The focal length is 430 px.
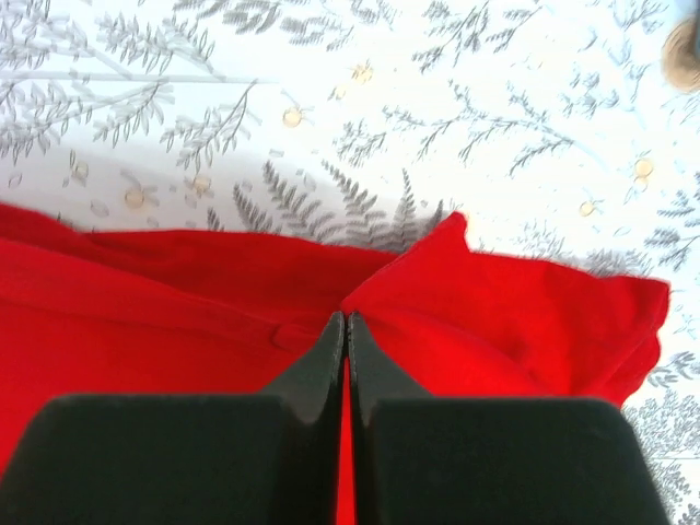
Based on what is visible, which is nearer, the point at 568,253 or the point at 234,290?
the point at 234,290

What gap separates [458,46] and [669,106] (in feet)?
0.439

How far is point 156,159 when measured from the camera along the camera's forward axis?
210 mm

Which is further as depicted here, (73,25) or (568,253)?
(568,253)

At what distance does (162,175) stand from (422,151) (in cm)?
13.4

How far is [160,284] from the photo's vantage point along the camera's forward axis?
19.7cm

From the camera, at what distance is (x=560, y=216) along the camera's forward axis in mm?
250

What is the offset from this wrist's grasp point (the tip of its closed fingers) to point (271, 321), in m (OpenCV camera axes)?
(-0.037, 0.007, 0.063)

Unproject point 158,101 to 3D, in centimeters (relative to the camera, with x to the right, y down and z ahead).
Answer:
(-9.2, -8.0, 20.5)

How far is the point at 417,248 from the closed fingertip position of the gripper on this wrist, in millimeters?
77

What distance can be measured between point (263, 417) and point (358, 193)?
0.663ft

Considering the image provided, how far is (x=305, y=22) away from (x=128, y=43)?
0.274ft

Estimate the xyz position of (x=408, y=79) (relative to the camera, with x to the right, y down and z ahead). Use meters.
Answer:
(0.030, -0.097, 0.221)

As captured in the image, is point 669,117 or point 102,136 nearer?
point 102,136

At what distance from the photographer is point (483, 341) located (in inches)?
9.03

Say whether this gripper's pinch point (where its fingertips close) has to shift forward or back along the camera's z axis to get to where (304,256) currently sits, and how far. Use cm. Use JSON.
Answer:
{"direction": "forward", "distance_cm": 7.1}

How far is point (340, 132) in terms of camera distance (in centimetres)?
22.1

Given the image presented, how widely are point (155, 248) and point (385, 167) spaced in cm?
12.4

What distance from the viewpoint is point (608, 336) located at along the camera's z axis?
0.245 m

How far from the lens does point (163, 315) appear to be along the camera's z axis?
8.16 inches

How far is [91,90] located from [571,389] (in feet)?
0.980

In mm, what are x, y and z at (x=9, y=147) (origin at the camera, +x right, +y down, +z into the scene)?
(-159, -56, 198)

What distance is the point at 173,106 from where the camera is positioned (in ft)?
0.677

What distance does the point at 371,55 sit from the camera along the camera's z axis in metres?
0.216

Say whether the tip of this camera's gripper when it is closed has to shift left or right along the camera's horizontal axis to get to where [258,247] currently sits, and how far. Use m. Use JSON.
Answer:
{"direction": "left", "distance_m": 0.045}
